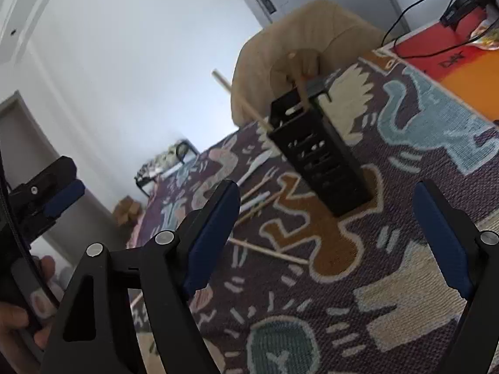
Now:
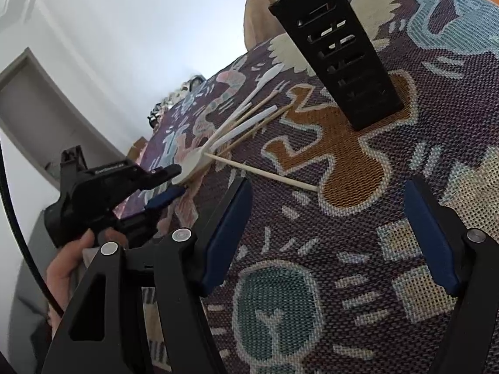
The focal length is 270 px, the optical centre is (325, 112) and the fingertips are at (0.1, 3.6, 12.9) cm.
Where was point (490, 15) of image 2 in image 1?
[446, 111]
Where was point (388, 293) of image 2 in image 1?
[364, 333]
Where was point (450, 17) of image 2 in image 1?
[413, 112]
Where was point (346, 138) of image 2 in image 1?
[328, 223]
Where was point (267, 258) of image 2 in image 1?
[273, 314]
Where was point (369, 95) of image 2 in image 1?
[345, 192]
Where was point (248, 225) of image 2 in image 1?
[254, 291]
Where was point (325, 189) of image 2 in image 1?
[314, 263]
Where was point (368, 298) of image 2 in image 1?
[350, 338]
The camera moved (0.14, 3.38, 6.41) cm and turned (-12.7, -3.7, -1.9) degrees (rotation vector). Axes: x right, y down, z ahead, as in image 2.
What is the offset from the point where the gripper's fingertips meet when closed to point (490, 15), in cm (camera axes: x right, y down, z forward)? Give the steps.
Same point in image 1: (446, 111)
Lens distortion: too large to triangulate
Estimated depth ≈ 22.2 cm
Right of the camera ≈ 16.5 cm
Down from the camera ≈ -9.7 cm
From the fingertips = (right, down, depth) - fingertips = (16.5, -9.7, 22.2) - (0.1, 3.6, 12.9) = (16.4, -13.3, 9.3) cm
Between the fingers? no
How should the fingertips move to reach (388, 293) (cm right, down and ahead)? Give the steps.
Same point in image 1: (364, 333)
Lens distortion: too large to triangulate
Estimated depth ≈ 11.7 cm
Right of the camera ≈ 3.3 cm
Down from the camera ≈ 9.6 cm
From the fingertips = (right, down, depth) - fingertips = (3.3, 9.6, 11.7) - (0.1, 3.6, 12.9) = (3.2, 6.0, -1.2) cm
Between the fingers? no
